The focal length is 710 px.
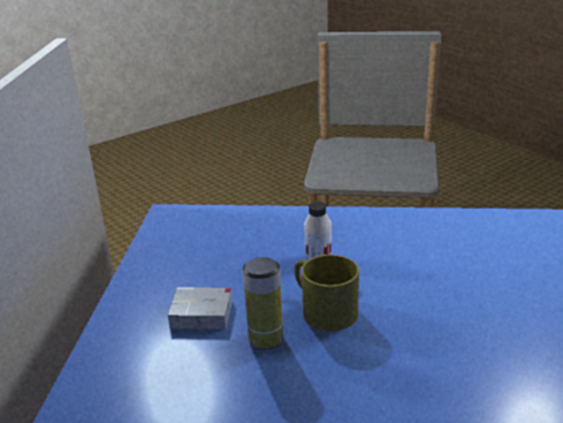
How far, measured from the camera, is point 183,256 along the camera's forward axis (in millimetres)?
1275

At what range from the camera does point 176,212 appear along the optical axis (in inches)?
55.95

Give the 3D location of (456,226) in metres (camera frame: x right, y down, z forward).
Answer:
(0.329, 0.028, 1.326)

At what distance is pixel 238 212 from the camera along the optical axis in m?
1.410

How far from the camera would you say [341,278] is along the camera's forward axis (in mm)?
1117

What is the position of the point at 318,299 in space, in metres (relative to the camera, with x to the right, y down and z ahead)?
(0.055, 0.130, 1.045)

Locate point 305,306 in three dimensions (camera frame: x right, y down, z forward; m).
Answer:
(0.037, 0.145, 1.076)

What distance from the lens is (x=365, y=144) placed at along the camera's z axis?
8.491 feet

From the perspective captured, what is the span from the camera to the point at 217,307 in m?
1.090

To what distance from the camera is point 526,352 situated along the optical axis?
100.8cm

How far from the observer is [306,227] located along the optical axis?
1194 mm

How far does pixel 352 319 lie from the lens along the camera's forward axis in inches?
42.36
